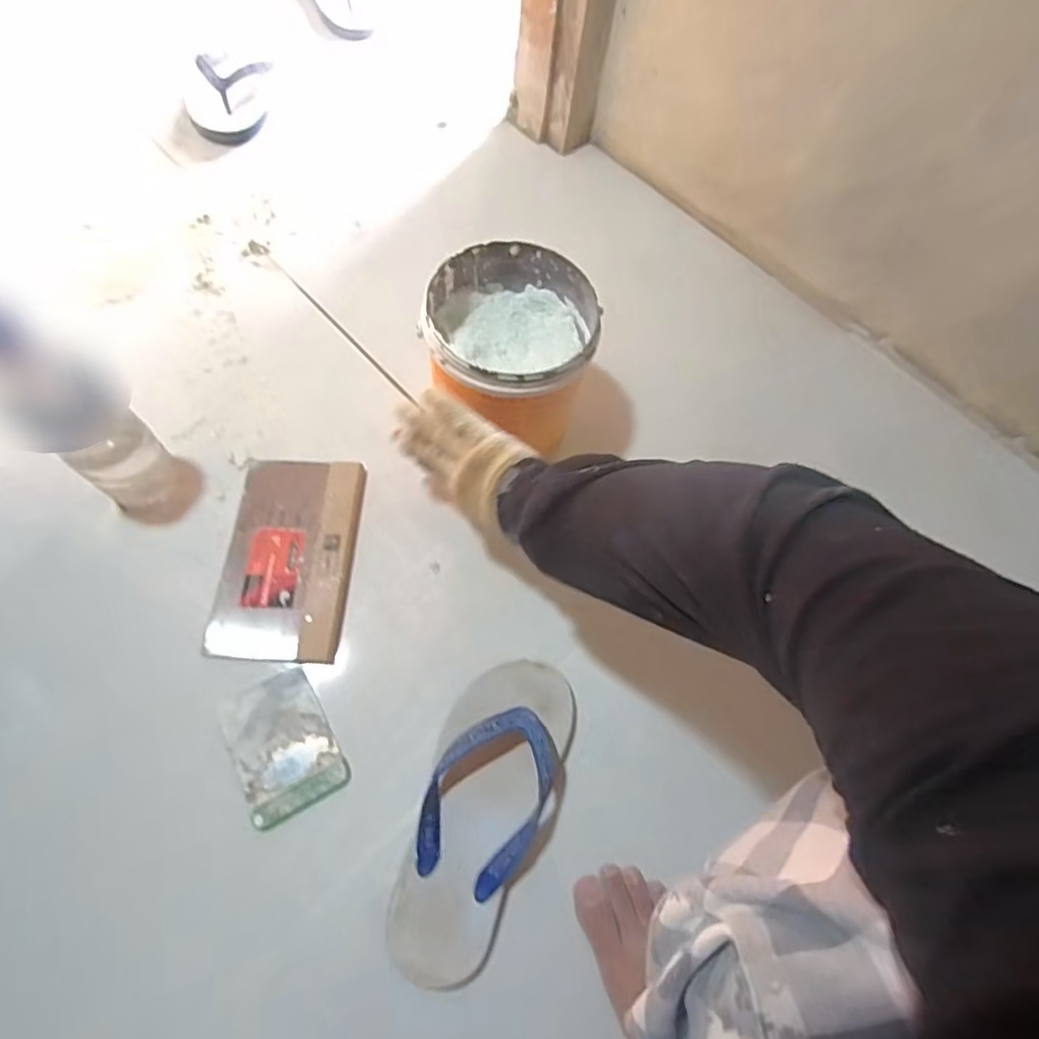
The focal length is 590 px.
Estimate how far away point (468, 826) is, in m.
0.446
